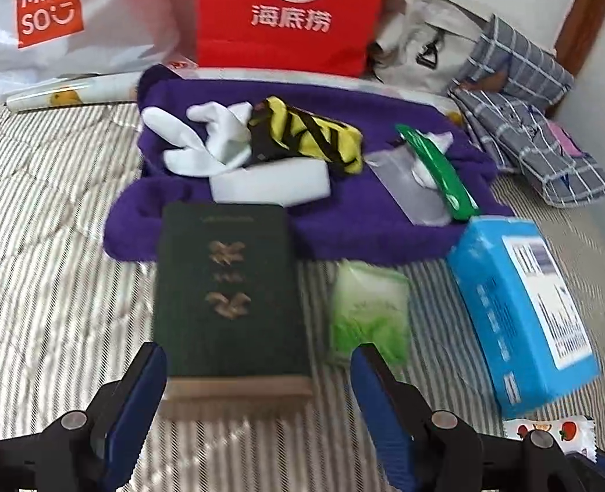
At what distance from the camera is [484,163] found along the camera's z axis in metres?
0.35

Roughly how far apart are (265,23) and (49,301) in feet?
1.26

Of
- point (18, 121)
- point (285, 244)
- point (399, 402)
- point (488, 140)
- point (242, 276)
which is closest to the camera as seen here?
point (399, 402)

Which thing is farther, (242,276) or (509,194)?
(509,194)

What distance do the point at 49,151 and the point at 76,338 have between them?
0.22 meters

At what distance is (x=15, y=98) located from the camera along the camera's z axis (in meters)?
0.30

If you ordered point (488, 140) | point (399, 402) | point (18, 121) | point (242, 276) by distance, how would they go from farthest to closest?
point (488, 140) → point (18, 121) → point (242, 276) → point (399, 402)

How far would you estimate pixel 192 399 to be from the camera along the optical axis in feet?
0.47

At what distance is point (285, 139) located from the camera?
0.30m

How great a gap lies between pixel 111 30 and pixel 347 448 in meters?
0.44

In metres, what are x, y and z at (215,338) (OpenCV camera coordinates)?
(-0.040, 0.044, 0.161)

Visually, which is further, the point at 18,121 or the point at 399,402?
the point at 18,121

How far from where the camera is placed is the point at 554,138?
446 millimetres

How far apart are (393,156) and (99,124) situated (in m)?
0.32

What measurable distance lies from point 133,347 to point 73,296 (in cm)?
6.3

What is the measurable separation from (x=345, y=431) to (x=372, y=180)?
23.4cm

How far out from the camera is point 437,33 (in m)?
0.42

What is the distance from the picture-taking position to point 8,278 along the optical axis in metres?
0.21

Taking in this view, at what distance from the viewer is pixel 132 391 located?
0.268 ft

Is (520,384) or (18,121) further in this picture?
(18,121)

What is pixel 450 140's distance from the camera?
0.38 m

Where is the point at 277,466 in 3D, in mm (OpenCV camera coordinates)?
(-11, 131, 185)

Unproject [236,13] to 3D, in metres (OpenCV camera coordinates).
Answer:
(-0.071, -0.282, 0.362)
